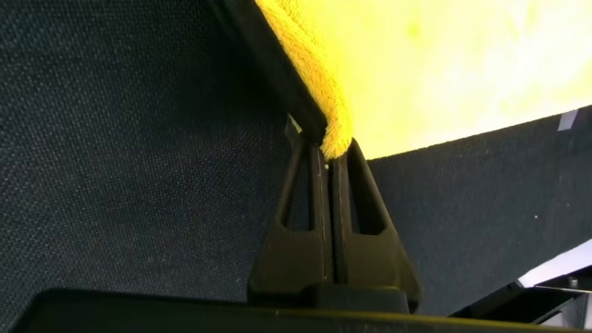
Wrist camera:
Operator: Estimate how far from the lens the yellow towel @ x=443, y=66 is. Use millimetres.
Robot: 157 millimetres
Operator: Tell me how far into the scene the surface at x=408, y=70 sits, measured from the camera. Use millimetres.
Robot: 149 millimetres
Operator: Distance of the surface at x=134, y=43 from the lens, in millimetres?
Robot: 102 millimetres
